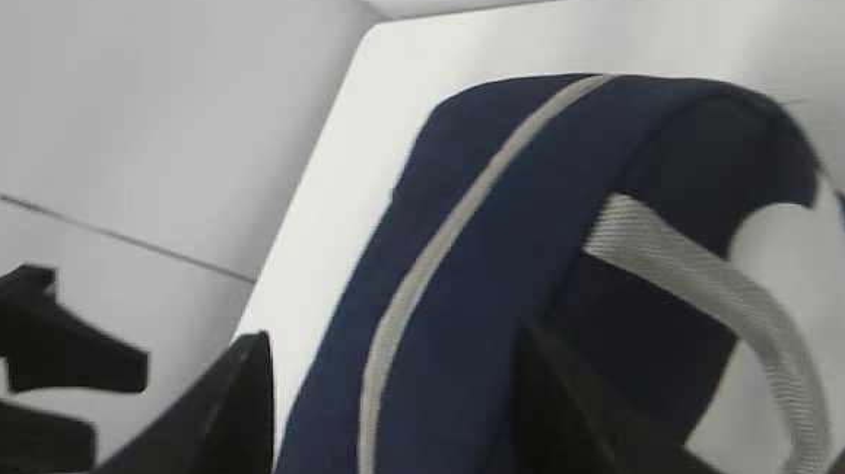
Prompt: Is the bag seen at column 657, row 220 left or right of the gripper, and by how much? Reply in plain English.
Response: In the left-right direction, the bag seen at column 657, row 220 is displaced from the claw by 0.086 meters to the right.

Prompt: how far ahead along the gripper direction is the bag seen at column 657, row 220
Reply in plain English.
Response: The gripper's remaining advance to be level with the bag seen at column 657, row 220 is 0.104 meters.

